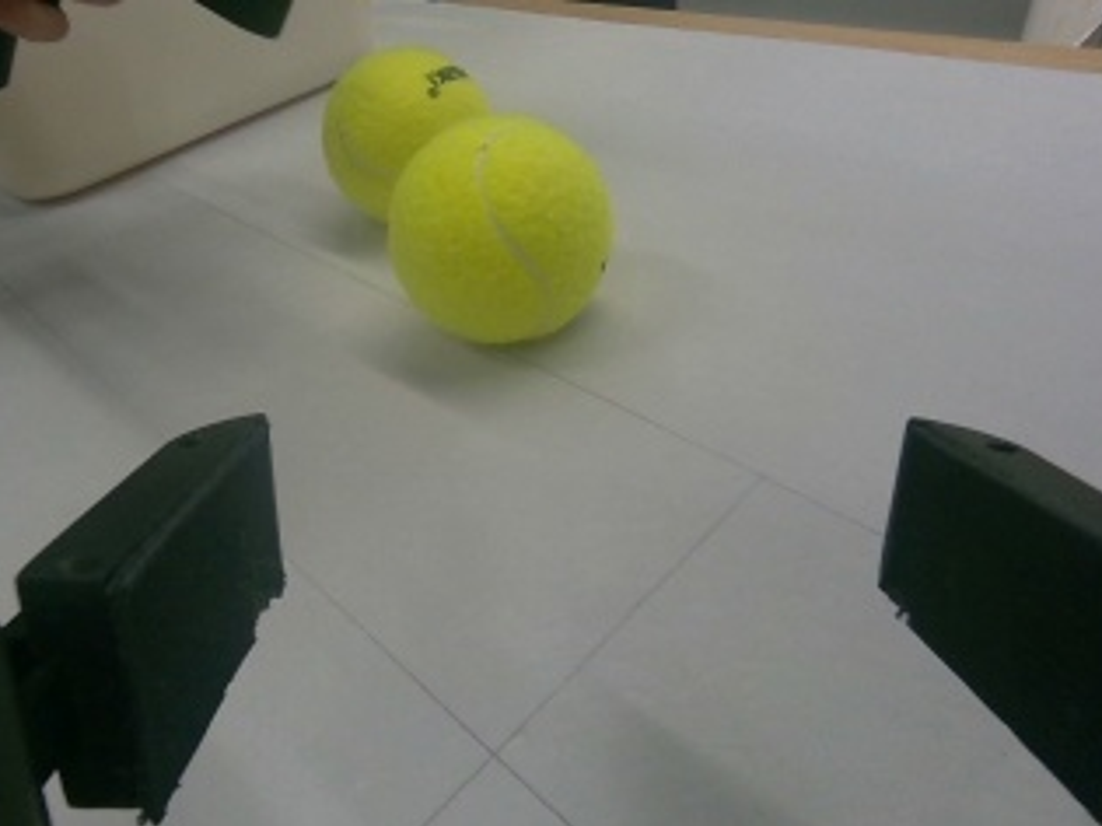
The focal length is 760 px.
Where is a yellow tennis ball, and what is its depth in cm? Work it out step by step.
Position in the image: (404, 92)
Edge pixels: (335, 176), (447, 60)
Size in pixels = √((447 - 335)² + (176 - 60)²) = 161 px
Actual size ≈ 5.9 cm
Distance = focal length × actual size / size in pixels = 760 × 5.9 / 161 = 27.9 cm
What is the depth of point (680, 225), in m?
0.285
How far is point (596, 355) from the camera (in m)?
0.233
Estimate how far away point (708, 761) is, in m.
0.139
